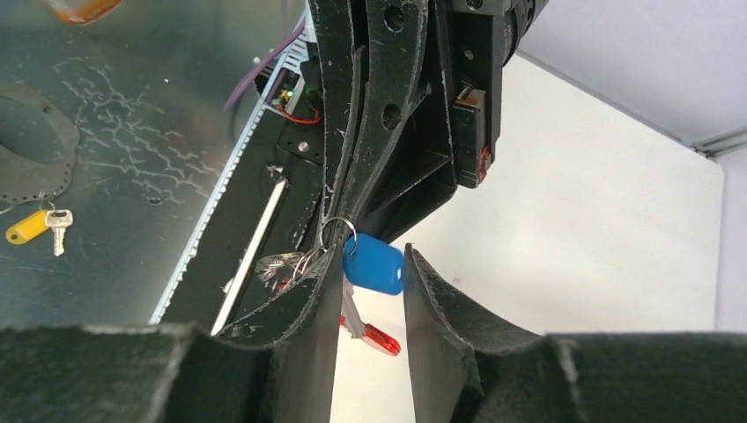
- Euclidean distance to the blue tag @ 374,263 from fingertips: 0.009 metres
